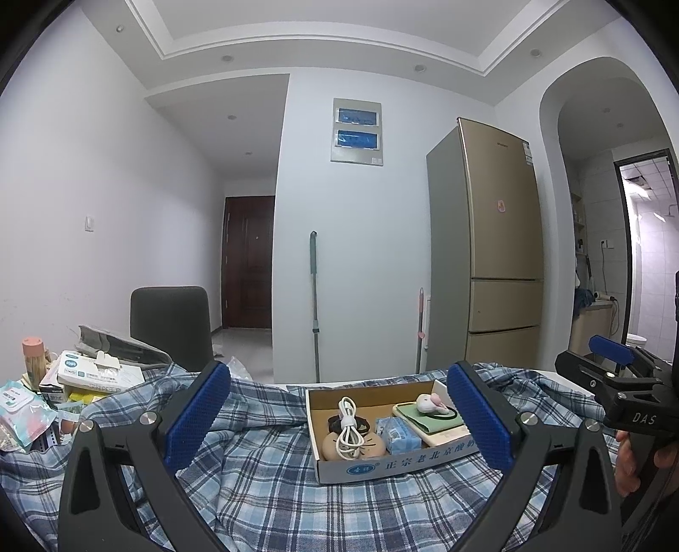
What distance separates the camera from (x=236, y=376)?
1.328 feet

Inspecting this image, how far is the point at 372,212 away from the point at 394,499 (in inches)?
57.61

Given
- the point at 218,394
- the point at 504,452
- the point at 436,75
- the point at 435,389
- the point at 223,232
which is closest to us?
the point at 504,452

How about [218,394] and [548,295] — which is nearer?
[218,394]

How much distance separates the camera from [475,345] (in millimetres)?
1079

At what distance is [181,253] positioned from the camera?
2.573 metres

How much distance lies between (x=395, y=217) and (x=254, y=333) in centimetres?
305.4

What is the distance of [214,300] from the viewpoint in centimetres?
366.4

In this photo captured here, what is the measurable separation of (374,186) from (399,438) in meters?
1.459

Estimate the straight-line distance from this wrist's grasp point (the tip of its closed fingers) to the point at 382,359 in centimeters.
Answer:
148.9

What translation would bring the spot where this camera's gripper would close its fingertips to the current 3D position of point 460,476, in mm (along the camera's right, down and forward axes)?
(145, 191, 94)

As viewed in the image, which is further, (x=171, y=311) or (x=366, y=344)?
(x=366, y=344)

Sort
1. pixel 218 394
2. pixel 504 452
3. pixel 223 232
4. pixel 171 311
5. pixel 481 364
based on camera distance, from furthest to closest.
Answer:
pixel 223 232 → pixel 171 311 → pixel 481 364 → pixel 218 394 → pixel 504 452

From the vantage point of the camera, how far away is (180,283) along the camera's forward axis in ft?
8.343

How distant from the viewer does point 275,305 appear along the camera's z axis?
1.459 meters

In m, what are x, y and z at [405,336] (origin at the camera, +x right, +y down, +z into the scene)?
(0.404, 0.303, 1.548)

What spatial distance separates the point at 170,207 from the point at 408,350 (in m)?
2.572

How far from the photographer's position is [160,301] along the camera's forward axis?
83.2 centimetres

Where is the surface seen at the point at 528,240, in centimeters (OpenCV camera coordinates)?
(98.5, -23.7, 107.8)

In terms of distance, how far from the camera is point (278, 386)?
48.9 centimetres

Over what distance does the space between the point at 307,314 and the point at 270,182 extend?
3.225m

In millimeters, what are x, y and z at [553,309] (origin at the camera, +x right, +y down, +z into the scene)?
(1345, 142, 1228)

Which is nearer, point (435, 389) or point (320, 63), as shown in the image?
point (435, 389)

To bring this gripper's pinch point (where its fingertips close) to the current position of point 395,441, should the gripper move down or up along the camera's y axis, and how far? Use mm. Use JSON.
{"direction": "down", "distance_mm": 158}

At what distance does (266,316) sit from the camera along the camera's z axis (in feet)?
13.166

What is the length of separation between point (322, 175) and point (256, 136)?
1634mm

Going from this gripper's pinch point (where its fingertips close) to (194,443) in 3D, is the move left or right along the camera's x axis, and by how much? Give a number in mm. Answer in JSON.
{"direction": "left", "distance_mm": 54}
